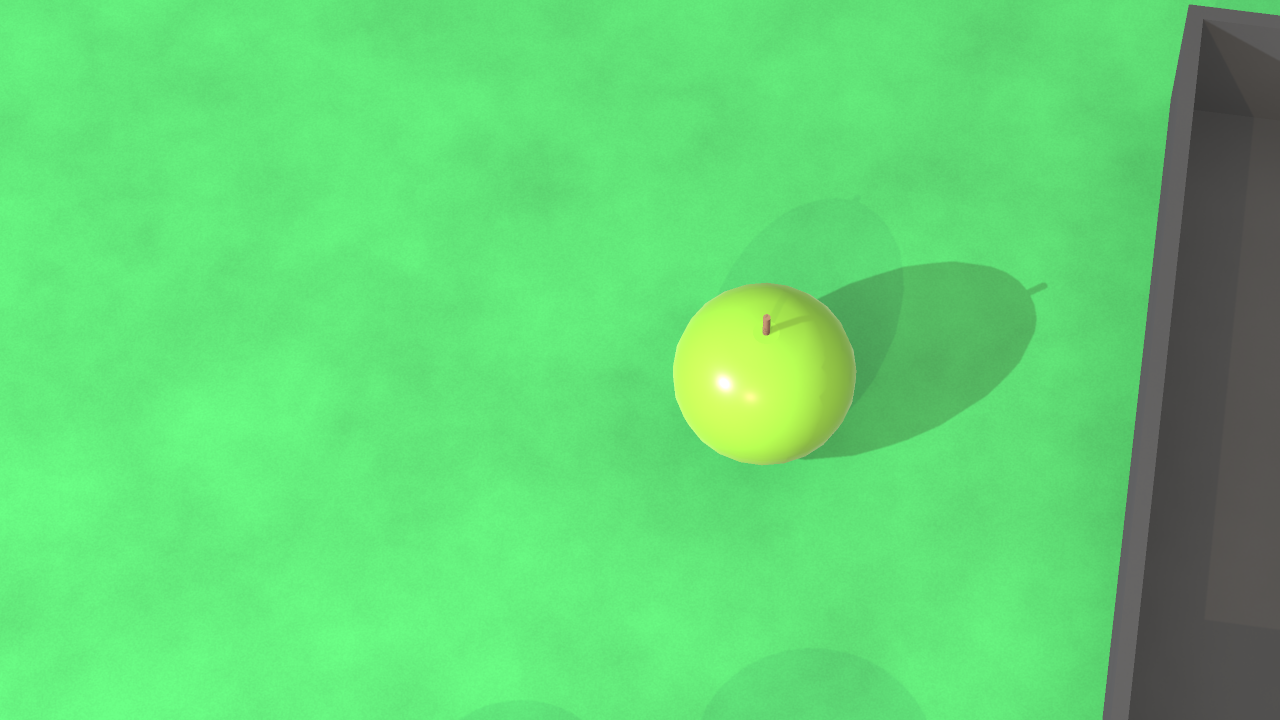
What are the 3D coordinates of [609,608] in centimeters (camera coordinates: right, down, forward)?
(-1.0, 8.4, 144.5)

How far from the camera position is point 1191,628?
143.7 centimetres

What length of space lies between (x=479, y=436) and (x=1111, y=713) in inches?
9.93

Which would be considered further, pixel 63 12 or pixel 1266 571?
pixel 63 12

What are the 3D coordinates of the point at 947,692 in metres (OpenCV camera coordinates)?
(0.103, 0.111, 1.429)

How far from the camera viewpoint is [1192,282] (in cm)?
150.2

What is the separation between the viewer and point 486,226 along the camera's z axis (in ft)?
4.98

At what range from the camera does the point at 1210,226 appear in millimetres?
1513

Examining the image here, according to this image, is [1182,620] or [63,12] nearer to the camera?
[1182,620]

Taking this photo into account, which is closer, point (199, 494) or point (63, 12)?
point (199, 494)

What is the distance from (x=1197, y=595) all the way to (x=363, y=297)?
309 millimetres

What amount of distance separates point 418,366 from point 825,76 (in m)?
0.19

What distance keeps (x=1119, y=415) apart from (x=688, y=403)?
0.15 metres

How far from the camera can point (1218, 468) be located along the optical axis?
1.47 m

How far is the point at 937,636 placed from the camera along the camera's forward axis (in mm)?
1439

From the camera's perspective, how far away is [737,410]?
142.9 cm

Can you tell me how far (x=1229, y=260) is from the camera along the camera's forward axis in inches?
59.32

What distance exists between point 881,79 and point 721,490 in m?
0.18

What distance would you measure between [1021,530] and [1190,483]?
0.199ft

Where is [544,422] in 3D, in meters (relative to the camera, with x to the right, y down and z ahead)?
(-0.033, 0.022, 1.480)

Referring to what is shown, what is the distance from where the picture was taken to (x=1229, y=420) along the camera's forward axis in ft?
4.84
